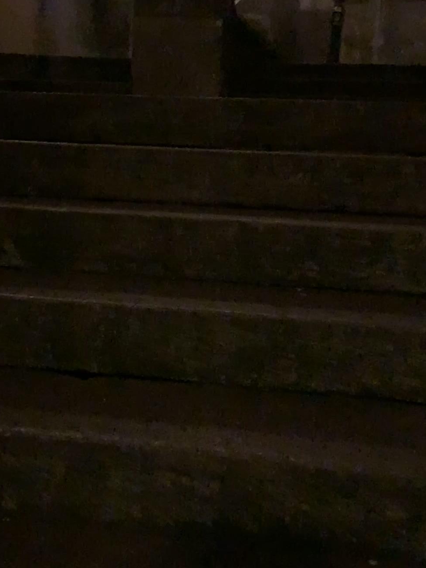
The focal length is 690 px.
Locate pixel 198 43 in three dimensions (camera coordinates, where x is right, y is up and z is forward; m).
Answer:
(-0.08, 1.32, 3.76)

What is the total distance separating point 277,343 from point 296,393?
11 cm

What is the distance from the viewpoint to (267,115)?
234cm

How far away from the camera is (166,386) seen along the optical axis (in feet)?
4.87

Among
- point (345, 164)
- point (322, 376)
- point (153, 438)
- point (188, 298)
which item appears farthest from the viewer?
point (345, 164)

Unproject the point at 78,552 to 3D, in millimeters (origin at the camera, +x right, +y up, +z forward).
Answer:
(-223, -444, 1156)

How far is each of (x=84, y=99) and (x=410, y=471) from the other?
1829 mm

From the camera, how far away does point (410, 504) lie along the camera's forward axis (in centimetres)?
117

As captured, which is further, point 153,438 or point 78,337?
point 78,337

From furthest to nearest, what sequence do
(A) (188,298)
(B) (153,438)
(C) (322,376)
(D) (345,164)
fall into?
(D) (345,164), (A) (188,298), (C) (322,376), (B) (153,438)

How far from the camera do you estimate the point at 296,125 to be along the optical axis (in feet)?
7.50

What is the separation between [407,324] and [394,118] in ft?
3.42

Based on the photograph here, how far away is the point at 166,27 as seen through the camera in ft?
12.3

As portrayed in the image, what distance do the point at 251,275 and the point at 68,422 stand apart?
2.19ft

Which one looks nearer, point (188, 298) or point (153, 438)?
point (153, 438)

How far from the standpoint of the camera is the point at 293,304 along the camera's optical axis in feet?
5.07

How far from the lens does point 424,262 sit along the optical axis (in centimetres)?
172

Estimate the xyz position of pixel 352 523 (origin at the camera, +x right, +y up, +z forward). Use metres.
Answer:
(0.23, -0.40, 1.18)

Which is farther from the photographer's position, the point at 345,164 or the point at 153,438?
the point at 345,164

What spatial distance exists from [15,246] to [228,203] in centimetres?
60

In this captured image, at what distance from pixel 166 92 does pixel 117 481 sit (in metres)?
2.92

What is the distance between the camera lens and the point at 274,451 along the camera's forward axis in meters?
1.22

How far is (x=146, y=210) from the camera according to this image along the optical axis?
192cm
